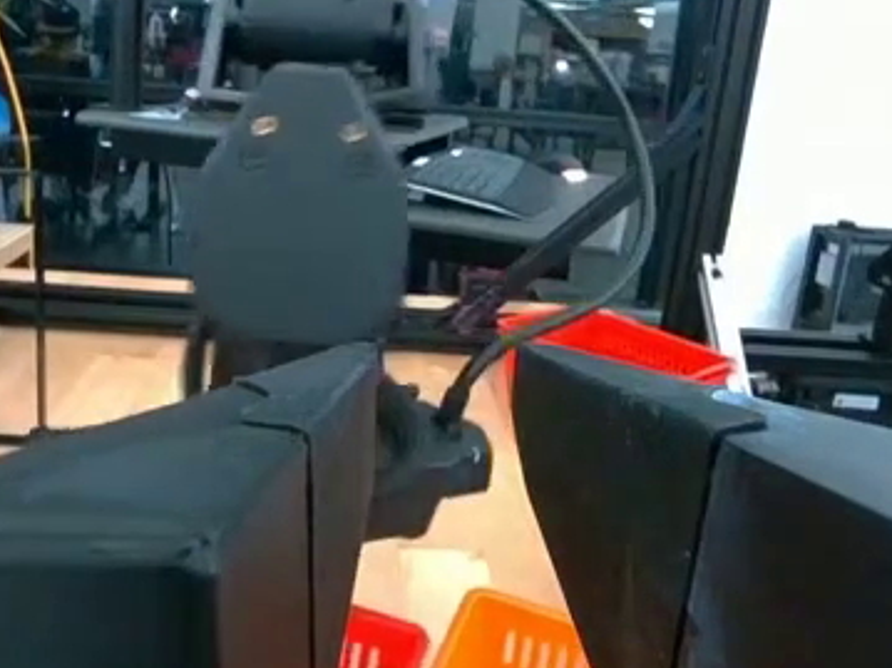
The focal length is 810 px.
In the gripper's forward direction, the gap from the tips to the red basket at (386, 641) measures 13.8 centimeters.
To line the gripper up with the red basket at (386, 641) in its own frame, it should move 0.6 centimeters to the left and 19.2 centimeters down.
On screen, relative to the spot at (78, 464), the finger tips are higher.
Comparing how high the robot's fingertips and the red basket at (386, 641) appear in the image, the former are higher.
